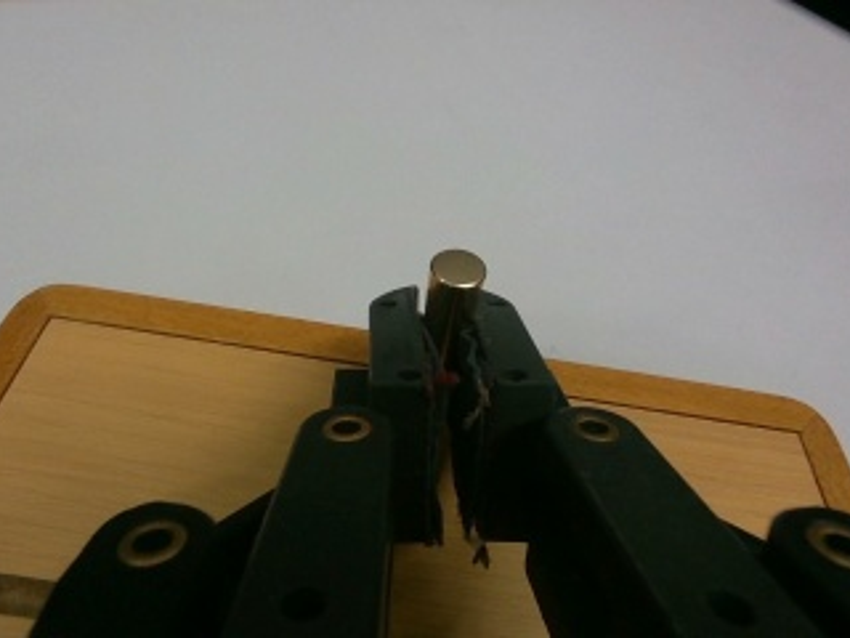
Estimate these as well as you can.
how long is the small metal cylinder peg seen at (458,272) actually, not in the image
Give it in cm. 1.6
